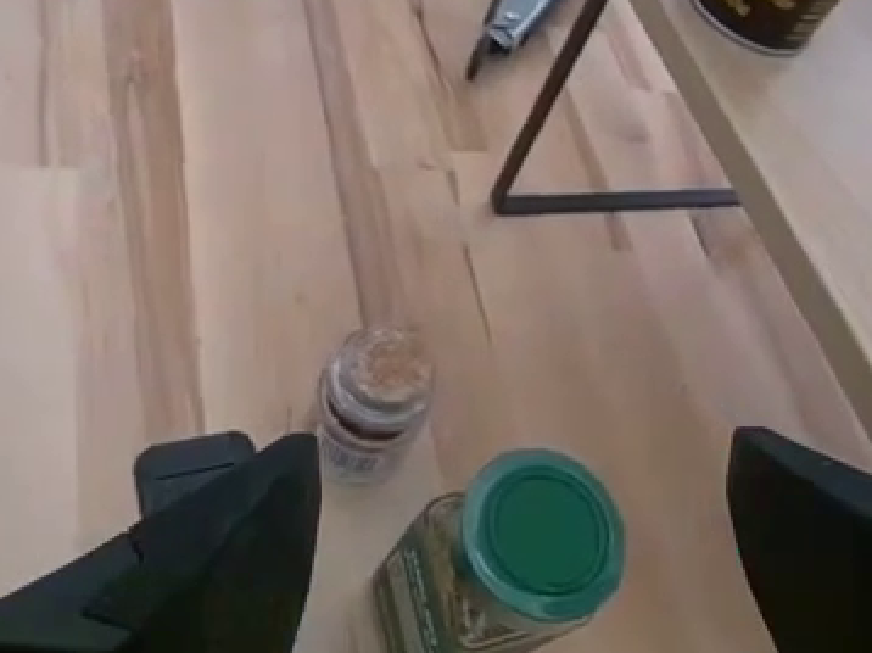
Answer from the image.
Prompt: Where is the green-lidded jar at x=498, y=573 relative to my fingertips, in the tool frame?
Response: Left 1 mm, down 64 mm, forward 61 mm

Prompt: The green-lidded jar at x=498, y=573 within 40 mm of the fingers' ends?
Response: No

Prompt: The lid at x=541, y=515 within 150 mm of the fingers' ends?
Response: Yes

